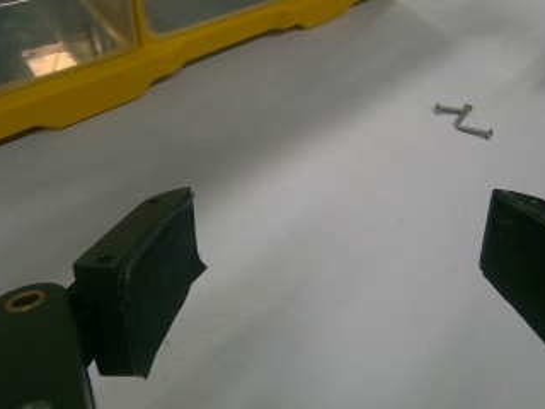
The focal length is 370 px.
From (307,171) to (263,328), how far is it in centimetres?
9.2

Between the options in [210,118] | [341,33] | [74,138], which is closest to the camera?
[74,138]

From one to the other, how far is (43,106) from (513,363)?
0.842ft

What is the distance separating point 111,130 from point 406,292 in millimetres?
178

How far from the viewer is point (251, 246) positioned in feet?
0.595

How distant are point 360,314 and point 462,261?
0.227 ft

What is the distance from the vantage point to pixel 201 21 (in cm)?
22.9

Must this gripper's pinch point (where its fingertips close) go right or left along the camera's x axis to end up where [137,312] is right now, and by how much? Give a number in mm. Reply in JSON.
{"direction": "left", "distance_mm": 44}

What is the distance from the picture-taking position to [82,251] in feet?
0.556

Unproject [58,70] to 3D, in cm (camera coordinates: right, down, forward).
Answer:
(-10.5, -6.6, 19.1)

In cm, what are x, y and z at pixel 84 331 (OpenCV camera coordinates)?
(-3.3, 2.3, 6.8)

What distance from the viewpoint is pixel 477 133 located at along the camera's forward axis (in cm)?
25.2

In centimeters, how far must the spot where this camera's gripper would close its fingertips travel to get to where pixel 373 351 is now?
8.4

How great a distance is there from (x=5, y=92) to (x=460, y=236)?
9.44 inches

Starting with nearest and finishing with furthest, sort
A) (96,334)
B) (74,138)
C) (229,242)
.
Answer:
(96,334), (229,242), (74,138)

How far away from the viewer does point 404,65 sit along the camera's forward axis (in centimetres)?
28.6

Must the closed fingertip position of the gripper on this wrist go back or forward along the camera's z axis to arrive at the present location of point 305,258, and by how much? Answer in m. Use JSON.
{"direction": "forward", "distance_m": 0.071}

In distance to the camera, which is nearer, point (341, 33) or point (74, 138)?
point (74, 138)

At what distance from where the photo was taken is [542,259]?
76 millimetres

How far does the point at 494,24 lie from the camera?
1.144 feet

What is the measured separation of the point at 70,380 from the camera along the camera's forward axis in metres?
0.051

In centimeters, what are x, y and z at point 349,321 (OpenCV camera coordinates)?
(3.5, 5.3, 16.6)

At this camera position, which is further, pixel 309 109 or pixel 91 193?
pixel 309 109

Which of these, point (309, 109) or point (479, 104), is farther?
point (479, 104)

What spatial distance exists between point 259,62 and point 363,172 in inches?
4.40

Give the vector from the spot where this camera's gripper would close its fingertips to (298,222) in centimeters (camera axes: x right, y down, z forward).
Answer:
(-0.5, 0.7, 8.2)

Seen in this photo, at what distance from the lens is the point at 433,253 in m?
0.192
